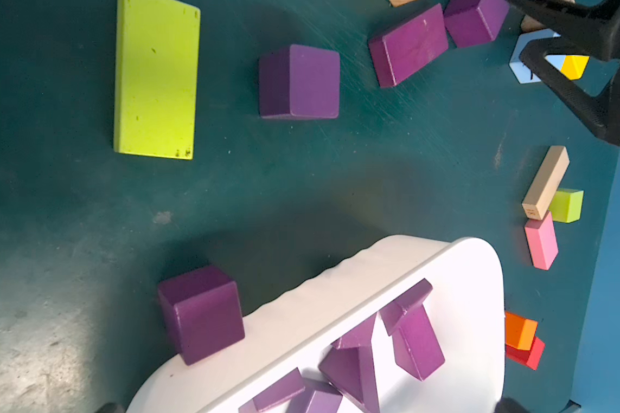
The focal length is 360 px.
Operator: Can you see whether the cube or the white storage bin is farther from the camera?
Robot: white storage bin
Operator: Could you tell me the width of the cube? Answer in meters.
Robot: 0.032
Operator: How far from the white storage bin @ x=441, y=412 is the cube @ x=202, y=314? Answer in meters.
Robot: 0.219
